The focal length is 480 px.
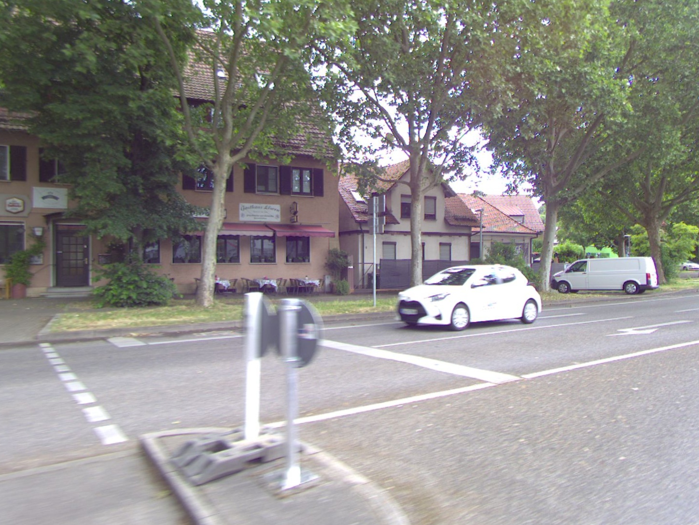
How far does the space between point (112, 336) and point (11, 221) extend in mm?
12369

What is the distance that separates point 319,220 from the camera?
24009 mm

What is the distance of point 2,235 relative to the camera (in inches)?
731

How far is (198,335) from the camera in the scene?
10.2 metres

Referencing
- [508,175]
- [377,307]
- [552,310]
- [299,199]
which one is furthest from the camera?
[508,175]

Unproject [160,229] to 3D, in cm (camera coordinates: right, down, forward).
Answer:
(-648, -110, 1619)

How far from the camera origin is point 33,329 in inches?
416

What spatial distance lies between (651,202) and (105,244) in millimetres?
32650

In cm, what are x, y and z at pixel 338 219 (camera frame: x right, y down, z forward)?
(-67, -238, 2725)

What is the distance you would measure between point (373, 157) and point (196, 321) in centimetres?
1013

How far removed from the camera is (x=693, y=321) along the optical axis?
463 inches

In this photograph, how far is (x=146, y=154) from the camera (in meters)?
16.7

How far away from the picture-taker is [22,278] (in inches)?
721

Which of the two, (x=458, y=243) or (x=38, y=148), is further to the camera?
(x=458, y=243)

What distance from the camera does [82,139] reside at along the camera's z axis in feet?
45.6

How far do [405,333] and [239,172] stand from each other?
48.5ft

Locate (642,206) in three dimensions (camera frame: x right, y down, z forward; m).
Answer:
(19.99, -3.69, 32.86)

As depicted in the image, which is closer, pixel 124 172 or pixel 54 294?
pixel 124 172

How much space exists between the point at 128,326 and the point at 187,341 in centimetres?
216

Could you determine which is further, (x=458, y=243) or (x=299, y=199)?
(x=458, y=243)

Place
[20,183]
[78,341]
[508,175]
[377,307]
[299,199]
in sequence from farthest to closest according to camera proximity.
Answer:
[508,175]
[299,199]
[20,183]
[377,307]
[78,341]

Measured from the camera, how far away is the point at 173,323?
1099cm

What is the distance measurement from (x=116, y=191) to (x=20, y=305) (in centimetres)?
466
